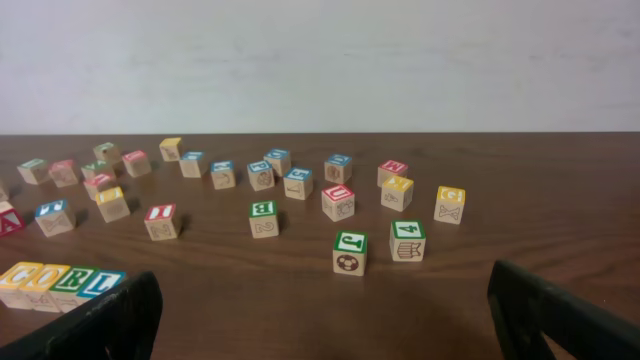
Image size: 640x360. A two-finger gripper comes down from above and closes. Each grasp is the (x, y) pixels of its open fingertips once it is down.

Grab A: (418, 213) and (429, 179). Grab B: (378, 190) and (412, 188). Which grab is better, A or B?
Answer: B

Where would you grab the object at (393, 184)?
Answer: [[363, 180], [415, 191]]

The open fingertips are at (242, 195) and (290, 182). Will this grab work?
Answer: No

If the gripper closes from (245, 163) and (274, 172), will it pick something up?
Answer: No

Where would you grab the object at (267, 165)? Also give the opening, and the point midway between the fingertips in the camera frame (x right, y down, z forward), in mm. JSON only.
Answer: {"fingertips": [[240, 183], [283, 178]], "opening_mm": 61, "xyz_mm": [-78, 4, 468]}

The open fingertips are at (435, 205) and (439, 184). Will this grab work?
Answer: No

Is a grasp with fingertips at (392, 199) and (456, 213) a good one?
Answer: No

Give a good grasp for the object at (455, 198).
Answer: [[426, 205], [471, 216]]

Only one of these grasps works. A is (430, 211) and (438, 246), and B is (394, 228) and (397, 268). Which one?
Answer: B

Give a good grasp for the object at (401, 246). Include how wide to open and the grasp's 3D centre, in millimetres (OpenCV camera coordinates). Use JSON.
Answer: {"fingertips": [[379, 247], [431, 247]], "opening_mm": 53, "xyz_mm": [92, 72, 338]}

